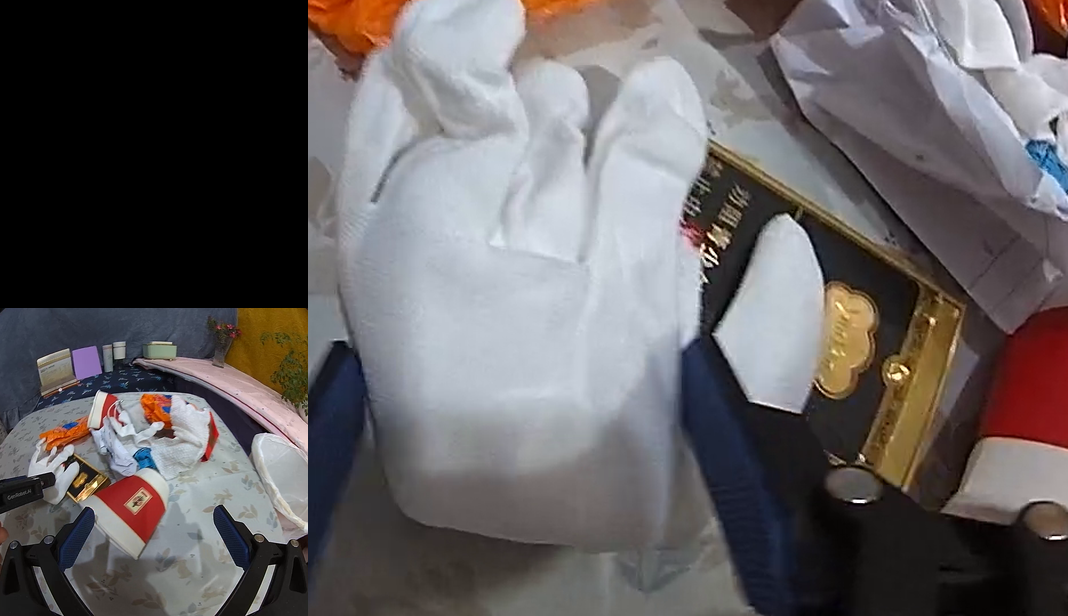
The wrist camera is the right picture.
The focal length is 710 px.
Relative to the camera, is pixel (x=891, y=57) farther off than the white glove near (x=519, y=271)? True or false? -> True.
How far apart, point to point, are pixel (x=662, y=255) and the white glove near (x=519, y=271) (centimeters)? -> 3.1cm.
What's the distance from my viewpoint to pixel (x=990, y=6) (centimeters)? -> 18.0cm.
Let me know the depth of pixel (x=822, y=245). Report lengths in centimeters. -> 15.9cm.
